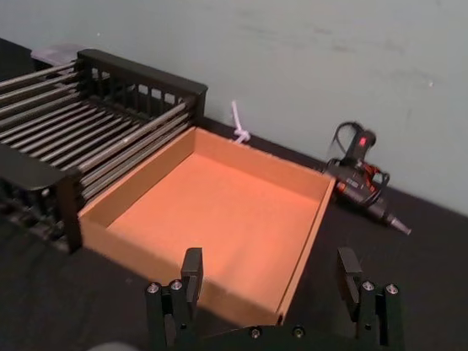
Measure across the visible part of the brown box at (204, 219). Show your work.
Actual size ≈ 19.8 cm
Endpoints: (114, 185), (306, 258)
Apparent size = sqrt((306 - 114)^2 + (258 - 185)^2) = 205 px
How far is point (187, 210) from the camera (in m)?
0.37
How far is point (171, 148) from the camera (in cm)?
40.5
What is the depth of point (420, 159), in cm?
45.5
